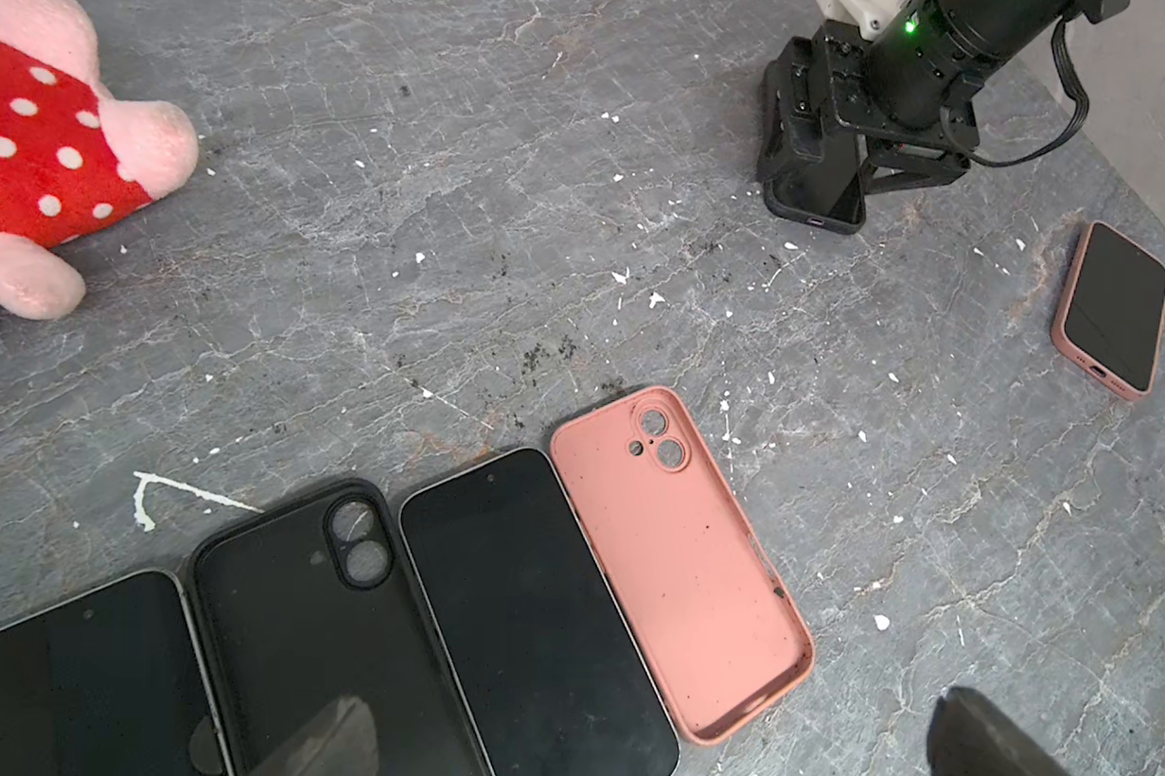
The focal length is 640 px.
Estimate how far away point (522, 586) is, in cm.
27.8
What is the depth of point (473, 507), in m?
0.286
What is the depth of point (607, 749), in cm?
26.0
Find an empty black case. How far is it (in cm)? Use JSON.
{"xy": [328, 674], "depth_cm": 24.6}
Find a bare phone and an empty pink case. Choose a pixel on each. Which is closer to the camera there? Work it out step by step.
Bare phone: at (63, 745), depth ≈ 21.6 cm
Empty pink case: at (683, 565), depth ≈ 30.5 cm
Comparison: 21.6 < 30.5
Closer to the camera: bare phone
